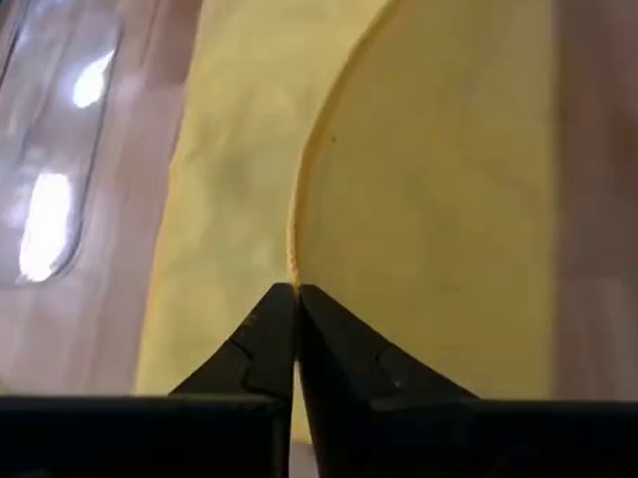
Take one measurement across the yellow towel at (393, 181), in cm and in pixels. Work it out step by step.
Actual size ≈ 18.1 cm
Opposite edges: (170, 179), (549, 184)
Size in the image = √((549 - 170)² + (184 - 179)²) = 379 px
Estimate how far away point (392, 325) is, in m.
0.155
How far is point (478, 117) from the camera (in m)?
0.185
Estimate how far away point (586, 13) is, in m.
0.194
